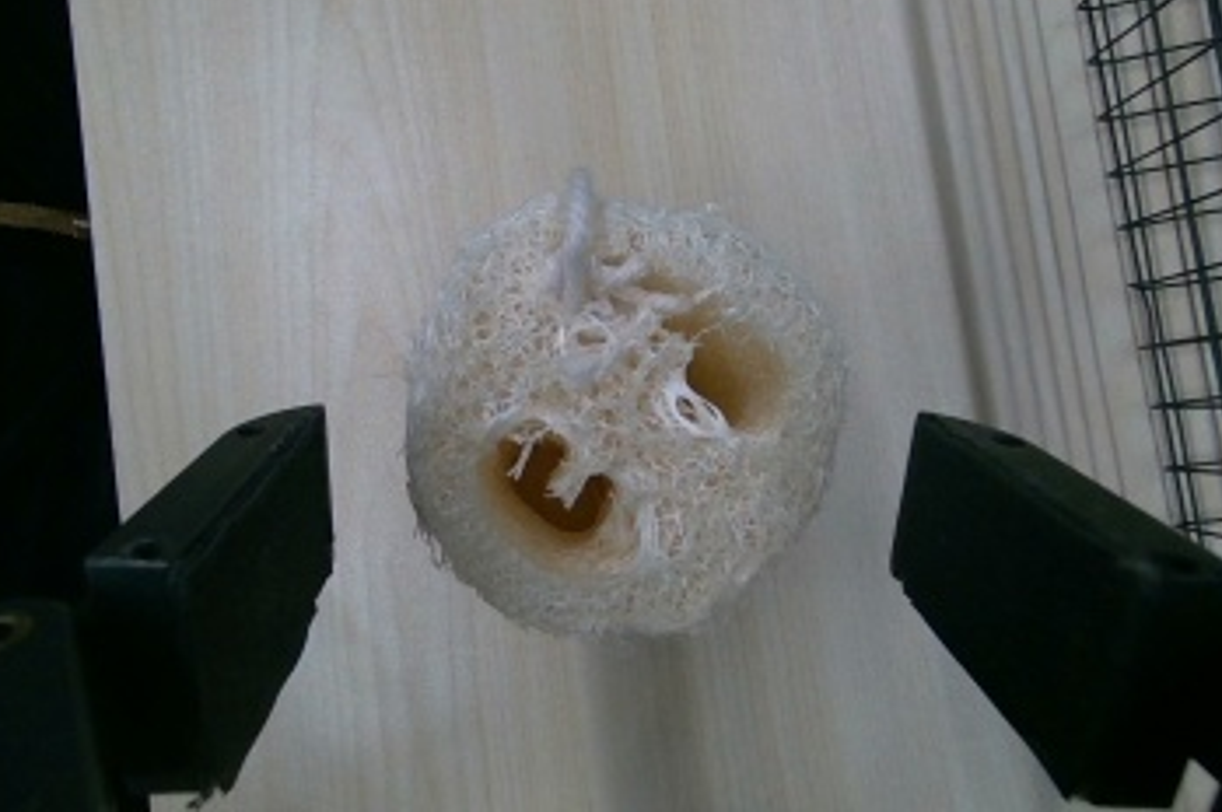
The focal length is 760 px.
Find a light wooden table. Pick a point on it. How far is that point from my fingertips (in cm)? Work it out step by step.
Where the fingertips would meet: at (597, 450), depth: about 11.2 cm
Light wooden table: at (327, 152), depth: about 18.9 cm
Ahead = object depth - fingertip depth = 18.9 - 11.2 = 7.7 cm
Right of the fingertips: about -6.1 cm
Down from the fingertips: about -6.9 cm
Total distance = sqrt(ahead^2 + right^2 + down^2) = sqrt(7.7^2 + (-6.1)^2 + (-6.9)^2) = 12.0 cm
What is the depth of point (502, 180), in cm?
18.5
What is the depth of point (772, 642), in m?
0.174
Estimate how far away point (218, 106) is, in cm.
19.3
